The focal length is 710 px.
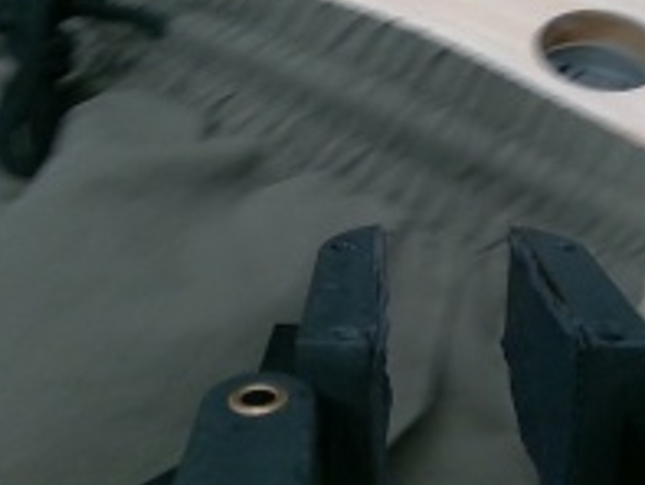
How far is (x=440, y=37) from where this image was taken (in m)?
0.277

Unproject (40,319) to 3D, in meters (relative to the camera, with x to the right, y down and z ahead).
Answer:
(-0.082, 0.023, 0.216)

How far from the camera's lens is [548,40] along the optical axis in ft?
0.915

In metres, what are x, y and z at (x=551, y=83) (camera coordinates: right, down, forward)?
(0.085, -0.059, 0.256)

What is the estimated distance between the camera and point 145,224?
23.3cm

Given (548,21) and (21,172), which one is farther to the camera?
(548,21)

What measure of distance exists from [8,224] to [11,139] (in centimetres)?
3.5

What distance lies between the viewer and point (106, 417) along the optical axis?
7.68 inches

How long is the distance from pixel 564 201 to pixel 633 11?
0.384 feet

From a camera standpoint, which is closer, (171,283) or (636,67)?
(171,283)

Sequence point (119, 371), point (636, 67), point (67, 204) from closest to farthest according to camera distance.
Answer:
1. point (119, 371)
2. point (67, 204)
3. point (636, 67)

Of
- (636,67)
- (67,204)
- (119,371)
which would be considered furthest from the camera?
(636,67)

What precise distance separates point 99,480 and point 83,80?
0.487 feet

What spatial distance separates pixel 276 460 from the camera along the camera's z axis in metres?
0.063

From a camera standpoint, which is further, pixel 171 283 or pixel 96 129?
pixel 96 129

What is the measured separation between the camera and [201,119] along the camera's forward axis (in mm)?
262

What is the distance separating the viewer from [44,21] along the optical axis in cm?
26.7

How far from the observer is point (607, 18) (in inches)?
11.05

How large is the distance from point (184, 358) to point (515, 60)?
0.164 metres

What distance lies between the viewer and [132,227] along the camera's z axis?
9.14 inches

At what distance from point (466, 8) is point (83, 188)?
6.51 inches

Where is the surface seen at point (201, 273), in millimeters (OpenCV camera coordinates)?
(-36, 9, 220)
